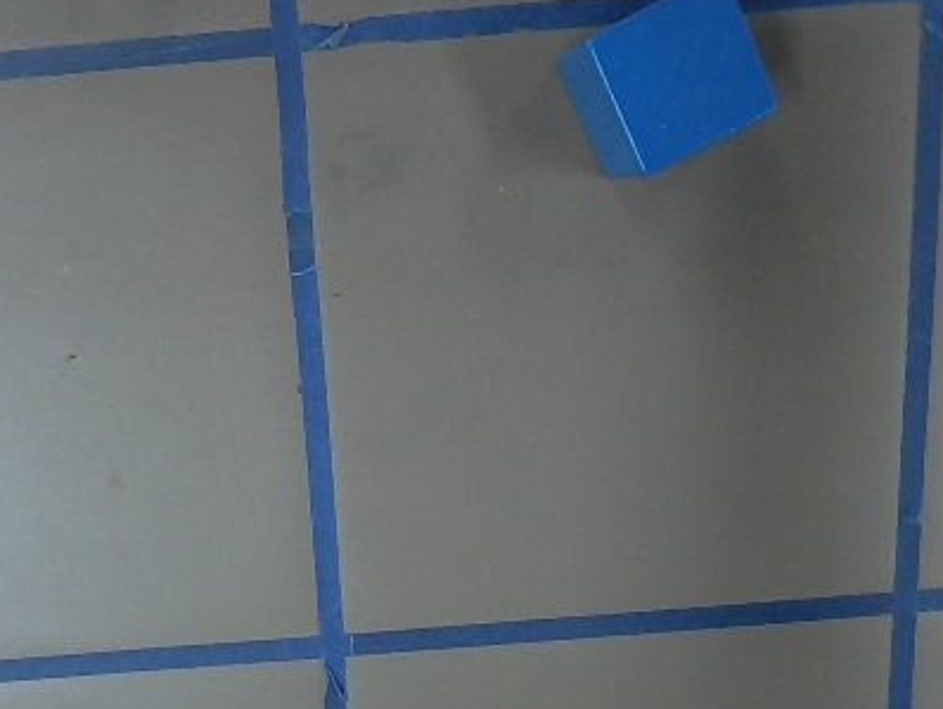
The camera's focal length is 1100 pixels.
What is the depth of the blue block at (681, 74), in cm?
35.3
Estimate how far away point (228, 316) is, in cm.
42.7
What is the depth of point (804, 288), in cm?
42.4
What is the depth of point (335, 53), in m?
0.40
